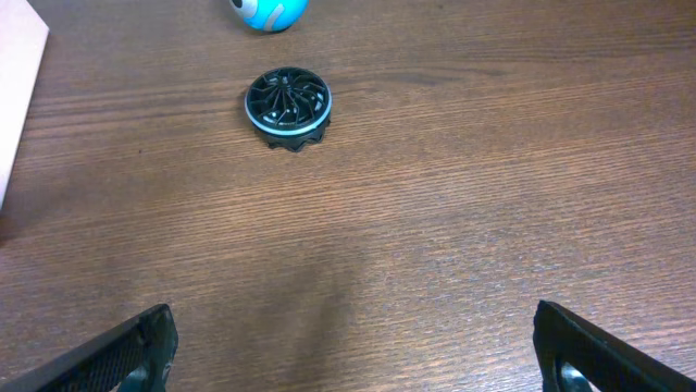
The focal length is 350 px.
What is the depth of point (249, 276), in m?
0.187
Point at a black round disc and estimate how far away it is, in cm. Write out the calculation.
Location: (287, 107)
Opposite edges: (262, 75), (321, 137)
Apparent span = sqrt((321 - 262)^2 + (137 - 75)^2) = 86 px
Actual span ≈ 5.4 cm
Distance from the camera = focal length * actual span / apparent span = 350 * 5.4 / 86 = 22.0 cm
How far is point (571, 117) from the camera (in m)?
0.243
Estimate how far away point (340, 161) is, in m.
0.222
